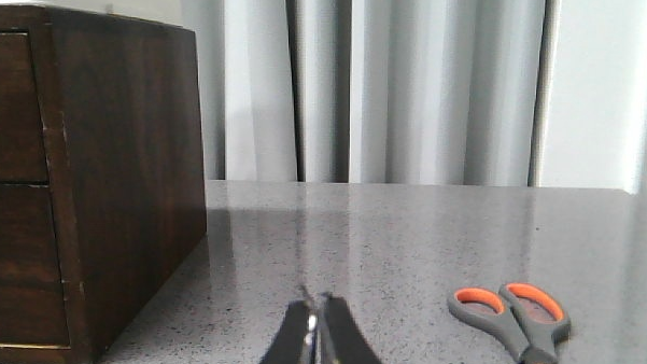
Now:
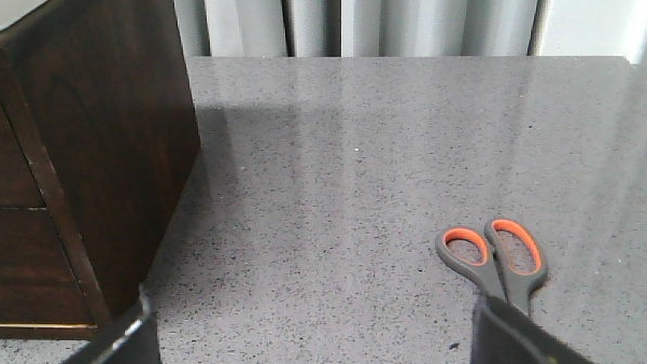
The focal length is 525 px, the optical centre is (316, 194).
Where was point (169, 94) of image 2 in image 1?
[184, 158]
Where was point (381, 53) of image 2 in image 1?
[387, 182]
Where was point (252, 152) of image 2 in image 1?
[257, 238]
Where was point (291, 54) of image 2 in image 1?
[301, 180]
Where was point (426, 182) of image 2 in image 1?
[435, 262]
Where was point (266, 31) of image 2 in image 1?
[279, 158]
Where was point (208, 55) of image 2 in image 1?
[223, 179]
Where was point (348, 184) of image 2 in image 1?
[353, 261]
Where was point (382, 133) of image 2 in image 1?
[389, 229]
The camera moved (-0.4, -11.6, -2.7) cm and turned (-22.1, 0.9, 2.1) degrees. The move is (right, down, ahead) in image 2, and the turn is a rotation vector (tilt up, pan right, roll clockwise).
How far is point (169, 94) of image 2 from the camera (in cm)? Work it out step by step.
Match in image 1: (184, 158)
Lens distortion: small
Corrected for the turn = (184, 158) rotated by (22.1, -0.9, -2.1) degrees = (155, -57)
Disparity in y = -57 − 94 = -151 px
Pixels from centre = -57 − 194 = -251 px
Depth = (focal length × move down − pixels from centre × move ahead) ÷ disparity = (525 × (-11.6) − (-251) × (-2.7)) ÷ (-151) = (-6090 − 677.7) ÷ (-151) = -6767.7 ÷ (-151) = 44.8 cm
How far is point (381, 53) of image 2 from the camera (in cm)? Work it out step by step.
Match in image 1: (387, 182)
Lens distortion: small
Corrected for the turn = (387, 182) rotated by (22.1, -0.9, -2.1) degrees = (380, -36)
Disparity in y = -36 − 53 = -89 px
Pixels from centre = -36 − 194 = -230 px
Depth = (focal length × move down − pixels from centre × move ahead) ÷ disparity = (525 × (-11.6) − (-230) × (-2.7)) ÷ (-89) = (-6090 − 621) ÷ (-89) = -6711 ÷ (-89) = 75.4 cm
